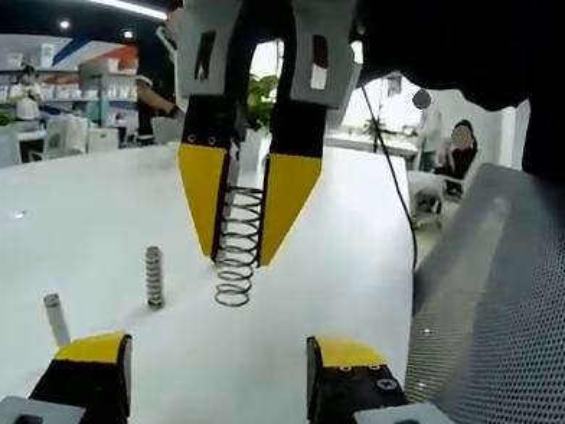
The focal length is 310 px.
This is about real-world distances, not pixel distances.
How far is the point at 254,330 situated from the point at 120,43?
507.2cm

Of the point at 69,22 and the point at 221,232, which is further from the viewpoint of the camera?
the point at 69,22

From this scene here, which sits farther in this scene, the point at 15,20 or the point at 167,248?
the point at 15,20

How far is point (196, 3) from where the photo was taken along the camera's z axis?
0.390ft

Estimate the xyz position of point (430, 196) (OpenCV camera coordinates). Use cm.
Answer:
(163.4, -14.5, 308.4)

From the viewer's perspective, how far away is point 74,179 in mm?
658

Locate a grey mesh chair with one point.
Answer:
[534,315]

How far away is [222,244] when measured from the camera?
0.411 feet

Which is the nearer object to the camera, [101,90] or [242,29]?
[242,29]

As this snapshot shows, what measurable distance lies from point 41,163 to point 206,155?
109.6 centimetres

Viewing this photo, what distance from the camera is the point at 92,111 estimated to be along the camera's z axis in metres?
3.304

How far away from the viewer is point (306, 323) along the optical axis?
0.859 feet

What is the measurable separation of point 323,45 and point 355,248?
0.352m

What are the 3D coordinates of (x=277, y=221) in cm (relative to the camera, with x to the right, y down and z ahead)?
(-0.2, 0.4, 12.1)

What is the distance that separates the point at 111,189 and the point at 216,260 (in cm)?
60.1

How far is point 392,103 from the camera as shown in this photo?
11.969 feet

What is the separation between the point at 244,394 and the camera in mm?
177

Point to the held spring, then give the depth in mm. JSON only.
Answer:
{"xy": [237, 247], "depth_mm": 127}

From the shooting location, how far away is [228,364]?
202 millimetres
